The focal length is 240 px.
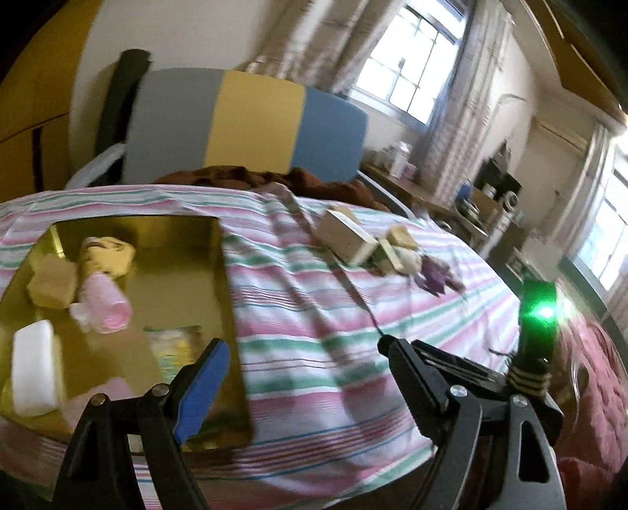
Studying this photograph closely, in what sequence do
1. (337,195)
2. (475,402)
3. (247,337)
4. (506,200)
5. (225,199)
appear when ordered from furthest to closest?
(506,200) → (337,195) → (225,199) → (247,337) → (475,402)

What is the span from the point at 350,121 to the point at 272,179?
538mm

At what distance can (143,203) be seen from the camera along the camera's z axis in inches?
14.14

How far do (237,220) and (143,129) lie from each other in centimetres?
78.3

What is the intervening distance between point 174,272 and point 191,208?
15.9 cm

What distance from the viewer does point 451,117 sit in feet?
3.890

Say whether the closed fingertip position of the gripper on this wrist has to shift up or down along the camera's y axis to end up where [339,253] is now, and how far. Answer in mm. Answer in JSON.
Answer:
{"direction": "up", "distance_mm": 70}

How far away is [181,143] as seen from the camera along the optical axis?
2.540 feet

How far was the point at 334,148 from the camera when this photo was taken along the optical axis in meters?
1.046

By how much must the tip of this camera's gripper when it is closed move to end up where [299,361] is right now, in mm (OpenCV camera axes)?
(-9, 53, 100)

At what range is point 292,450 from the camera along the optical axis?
0.527 feet

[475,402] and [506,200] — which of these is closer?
[475,402]

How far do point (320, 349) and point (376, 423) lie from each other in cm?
10.2

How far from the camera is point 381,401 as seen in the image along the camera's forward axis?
21.8 centimetres

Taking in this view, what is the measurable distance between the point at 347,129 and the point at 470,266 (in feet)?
2.789

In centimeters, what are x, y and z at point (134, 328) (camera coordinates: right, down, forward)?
(-17.6, 5.5, 19.4)

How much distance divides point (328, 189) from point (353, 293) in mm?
503

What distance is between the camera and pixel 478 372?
15.7 cm

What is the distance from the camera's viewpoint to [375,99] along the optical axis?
1242mm

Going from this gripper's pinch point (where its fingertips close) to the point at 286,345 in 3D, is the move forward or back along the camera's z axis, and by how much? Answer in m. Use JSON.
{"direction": "forward", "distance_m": 0.110}

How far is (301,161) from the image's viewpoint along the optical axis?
1.013 metres

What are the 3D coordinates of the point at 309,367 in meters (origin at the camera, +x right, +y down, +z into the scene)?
(0.001, 0.093, 0.230)

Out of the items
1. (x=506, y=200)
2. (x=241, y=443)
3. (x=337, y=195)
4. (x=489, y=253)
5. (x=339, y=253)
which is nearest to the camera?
(x=241, y=443)

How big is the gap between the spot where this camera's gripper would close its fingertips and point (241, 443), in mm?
115

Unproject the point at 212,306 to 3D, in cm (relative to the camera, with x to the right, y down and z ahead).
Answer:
(-10.6, 3.6, 25.2)

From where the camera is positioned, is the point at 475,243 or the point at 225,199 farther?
the point at 475,243

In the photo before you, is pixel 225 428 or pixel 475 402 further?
pixel 225 428
